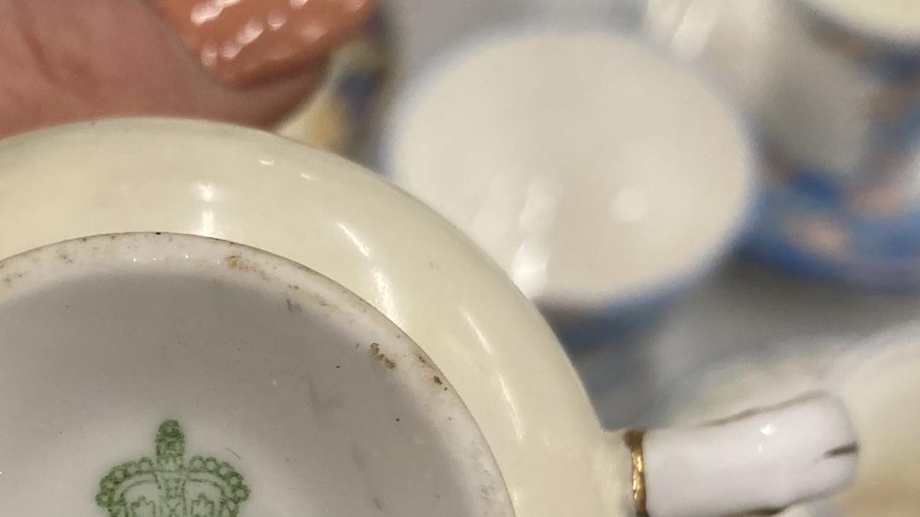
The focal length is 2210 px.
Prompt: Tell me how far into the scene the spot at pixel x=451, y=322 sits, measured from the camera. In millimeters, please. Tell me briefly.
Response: It's 346 mm away.

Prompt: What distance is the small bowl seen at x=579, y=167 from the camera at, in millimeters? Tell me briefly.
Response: Roughly 633 mm.

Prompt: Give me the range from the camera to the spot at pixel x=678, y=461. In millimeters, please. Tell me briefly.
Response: 353 mm, roughly.

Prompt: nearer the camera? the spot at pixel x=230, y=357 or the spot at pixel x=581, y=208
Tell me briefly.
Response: The spot at pixel x=230, y=357, I think.

